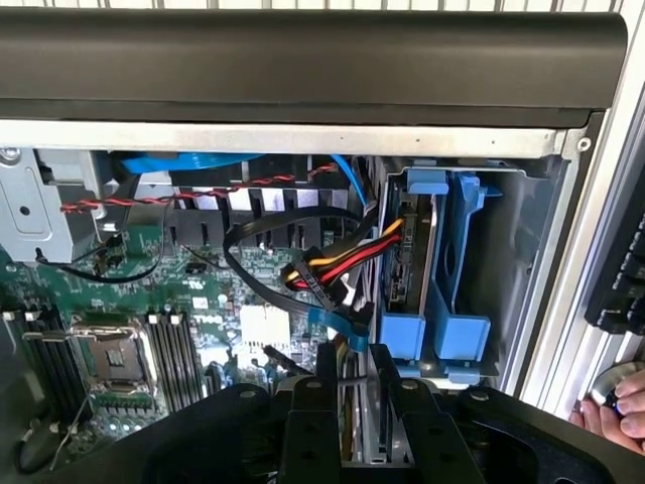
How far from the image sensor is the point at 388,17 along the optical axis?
13.5cm

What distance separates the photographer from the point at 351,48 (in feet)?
0.442

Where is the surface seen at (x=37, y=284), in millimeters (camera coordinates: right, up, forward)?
(-262, -35, 362)

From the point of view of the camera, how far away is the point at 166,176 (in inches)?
9.06

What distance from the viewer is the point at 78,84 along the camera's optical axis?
0.468 feet

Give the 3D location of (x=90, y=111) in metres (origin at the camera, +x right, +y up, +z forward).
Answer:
(-0.087, 0.051, 0.148)

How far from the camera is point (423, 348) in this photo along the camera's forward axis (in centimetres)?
22.3

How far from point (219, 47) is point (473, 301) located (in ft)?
0.686

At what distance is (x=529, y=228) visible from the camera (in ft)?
0.621

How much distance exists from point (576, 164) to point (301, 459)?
14.3 centimetres

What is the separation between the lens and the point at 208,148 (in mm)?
152

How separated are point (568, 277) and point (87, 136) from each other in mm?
386

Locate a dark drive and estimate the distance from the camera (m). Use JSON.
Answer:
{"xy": [412, 257], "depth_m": 0.184}

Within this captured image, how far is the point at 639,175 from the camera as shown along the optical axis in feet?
1.030

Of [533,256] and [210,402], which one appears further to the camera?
[533,256]

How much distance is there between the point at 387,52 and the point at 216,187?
12.8 centimetres

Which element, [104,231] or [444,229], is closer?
[104,231]

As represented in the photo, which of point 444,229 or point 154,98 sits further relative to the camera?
point 444,229
